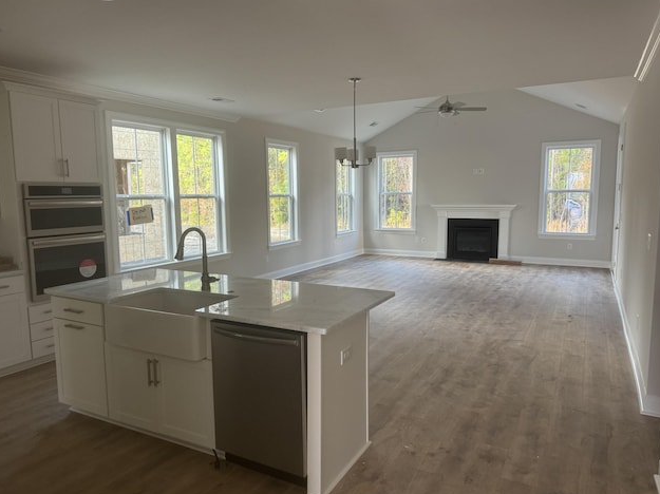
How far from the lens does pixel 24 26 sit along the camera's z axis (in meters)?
2.96

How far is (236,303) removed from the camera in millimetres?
2405

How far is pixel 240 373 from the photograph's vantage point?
86.4 inches

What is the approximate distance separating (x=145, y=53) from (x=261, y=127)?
3.69 metres

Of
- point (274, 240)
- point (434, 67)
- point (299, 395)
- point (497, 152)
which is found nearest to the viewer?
point (299, 395)

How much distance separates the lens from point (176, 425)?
8.19 feet

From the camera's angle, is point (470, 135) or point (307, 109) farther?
point (470, 135)

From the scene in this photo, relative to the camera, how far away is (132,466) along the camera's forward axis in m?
2.39

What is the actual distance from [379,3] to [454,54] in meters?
1.31

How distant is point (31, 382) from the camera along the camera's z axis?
11.6ft

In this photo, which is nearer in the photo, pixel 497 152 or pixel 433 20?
pixel 433 20

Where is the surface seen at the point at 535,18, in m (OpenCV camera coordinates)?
(1.37, -1.52, 2.97)

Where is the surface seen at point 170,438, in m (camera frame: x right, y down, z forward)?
(-0.93, 1.12, 2.60)

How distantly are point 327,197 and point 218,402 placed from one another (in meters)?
7.10

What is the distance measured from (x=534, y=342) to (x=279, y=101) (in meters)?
4.05

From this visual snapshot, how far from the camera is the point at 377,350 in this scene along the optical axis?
4175mm

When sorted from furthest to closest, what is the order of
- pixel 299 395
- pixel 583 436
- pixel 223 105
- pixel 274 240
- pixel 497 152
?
pixel 497 152 → pixel 274 240 → pixel 223 105 → pixel 583 436 → pixel 299 395

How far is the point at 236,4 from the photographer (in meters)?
2.67

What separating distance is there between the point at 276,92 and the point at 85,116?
2002 millimetres

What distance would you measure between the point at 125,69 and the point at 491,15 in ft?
10.2

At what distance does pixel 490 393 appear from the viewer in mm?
3288

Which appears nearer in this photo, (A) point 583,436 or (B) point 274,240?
(A) point 583,436

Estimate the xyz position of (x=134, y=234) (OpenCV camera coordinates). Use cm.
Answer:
(-231, -14, 525)
